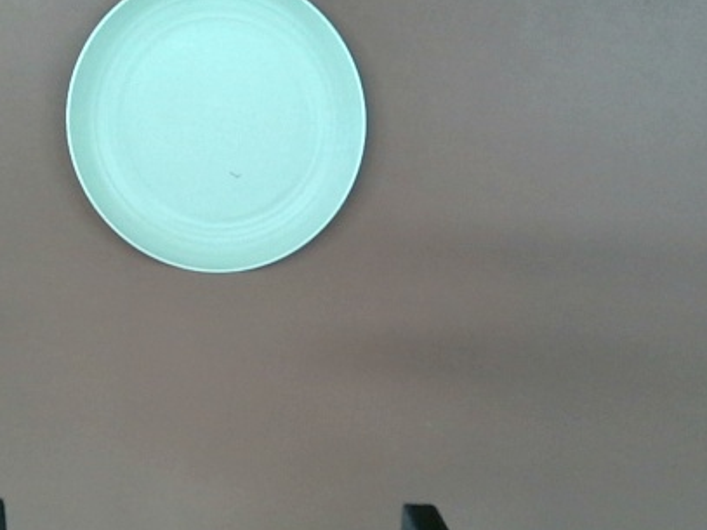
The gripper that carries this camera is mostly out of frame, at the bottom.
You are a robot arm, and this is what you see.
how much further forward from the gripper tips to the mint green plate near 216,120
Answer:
Approx. 37.5 cm.
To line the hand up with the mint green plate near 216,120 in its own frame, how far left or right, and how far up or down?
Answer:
1.5 cm to the left, 13.6 cm up.
